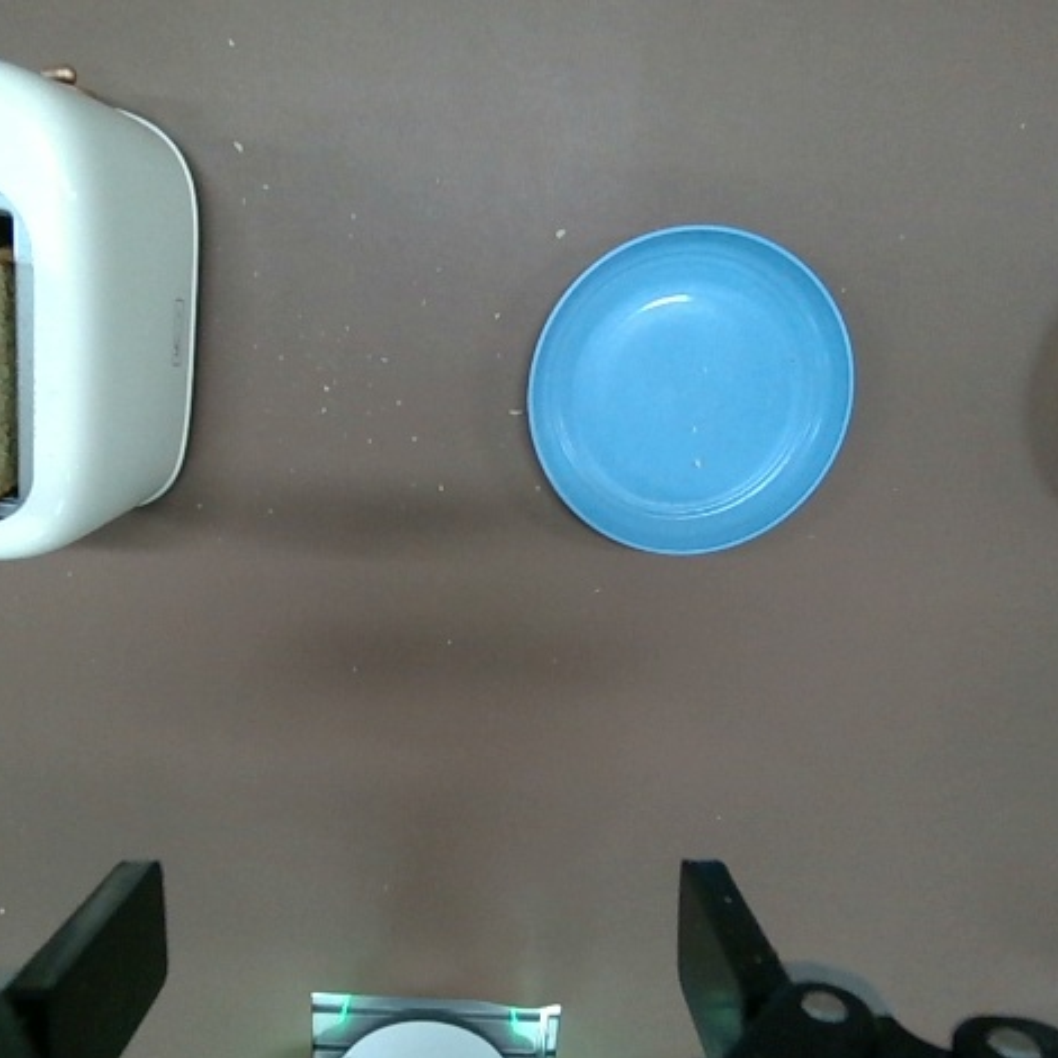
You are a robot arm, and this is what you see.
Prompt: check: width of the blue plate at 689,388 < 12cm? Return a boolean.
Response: False

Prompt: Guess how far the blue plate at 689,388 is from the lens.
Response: 54.7cm.

